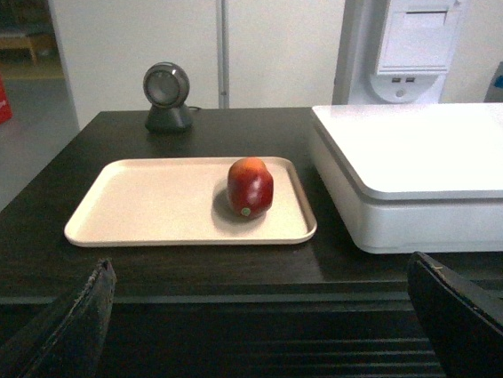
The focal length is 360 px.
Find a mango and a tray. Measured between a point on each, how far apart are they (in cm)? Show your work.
Mango: pixel (250, 188), depth ≈ 42.6 cm
Tray: pixel (157, 205), depth ≈ 48.8 cm
Gap in the image plane ≈ 12.5 cm
Depth gap = 48.8 - 42.6 = 6.2 cm
Total distance = √(gap in the image plane² + depth gap²) = √(12.5² + 6.2²) = 14.0 cm
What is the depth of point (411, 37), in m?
0.56
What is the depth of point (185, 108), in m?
0.75
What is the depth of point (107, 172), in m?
0.56
